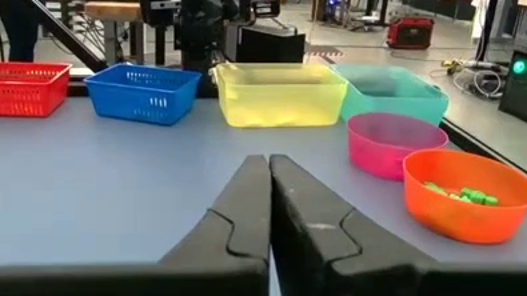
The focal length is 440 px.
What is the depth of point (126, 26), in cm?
200.7
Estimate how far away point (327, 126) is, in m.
0.654
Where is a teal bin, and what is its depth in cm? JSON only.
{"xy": [424, 103], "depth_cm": 58.2}
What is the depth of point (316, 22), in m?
5.834
